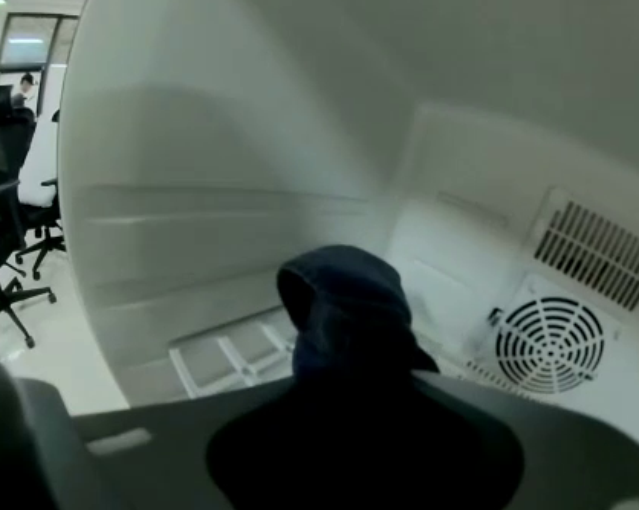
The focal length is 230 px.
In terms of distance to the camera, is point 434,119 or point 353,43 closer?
point 353,43

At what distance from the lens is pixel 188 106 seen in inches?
3.04

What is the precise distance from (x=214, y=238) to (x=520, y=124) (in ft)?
0.649

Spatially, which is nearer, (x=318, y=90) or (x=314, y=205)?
(x=318, y=90)

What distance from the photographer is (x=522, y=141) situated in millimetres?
107

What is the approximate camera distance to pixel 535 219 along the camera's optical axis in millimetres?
110

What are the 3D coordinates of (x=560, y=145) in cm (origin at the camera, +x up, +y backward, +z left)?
(7.2, -8.9, -14.8)

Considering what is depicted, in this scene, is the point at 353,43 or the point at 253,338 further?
the point at 253,338

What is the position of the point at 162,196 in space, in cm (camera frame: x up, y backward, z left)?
(2.4, -8.8, 6.5)

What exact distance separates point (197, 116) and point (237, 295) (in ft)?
0.313

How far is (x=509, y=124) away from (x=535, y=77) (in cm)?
5.6

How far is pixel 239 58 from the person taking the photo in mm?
78

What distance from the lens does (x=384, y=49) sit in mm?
101

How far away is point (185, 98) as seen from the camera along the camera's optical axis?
7.5 cm

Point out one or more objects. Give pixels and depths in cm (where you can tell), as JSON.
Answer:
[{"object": "round fan", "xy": [549, 345], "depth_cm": 10.1}, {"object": "bunched dark blue cloth", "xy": [344, 306]}]

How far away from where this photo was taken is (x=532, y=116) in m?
0.092

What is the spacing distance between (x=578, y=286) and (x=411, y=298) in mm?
130

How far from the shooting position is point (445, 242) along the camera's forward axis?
6.28 inches
